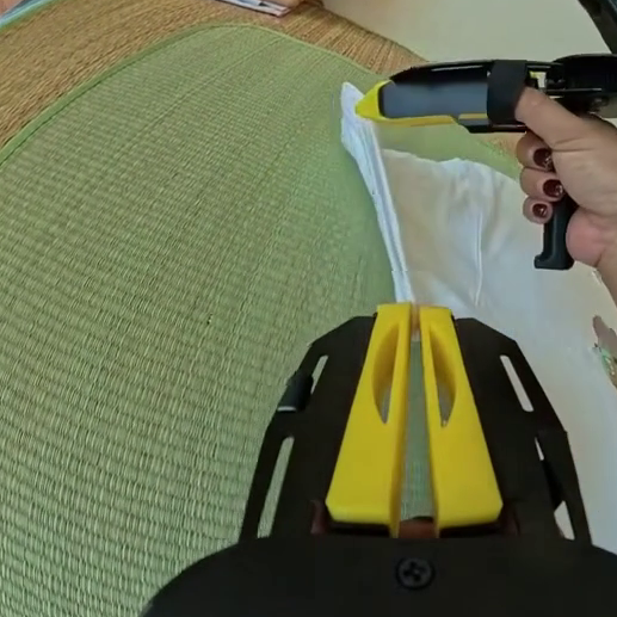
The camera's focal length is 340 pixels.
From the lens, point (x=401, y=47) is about 57.3 centimeters away.
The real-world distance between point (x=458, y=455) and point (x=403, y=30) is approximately 80.4 centimeters.
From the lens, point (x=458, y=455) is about 6.4 centimeters away.
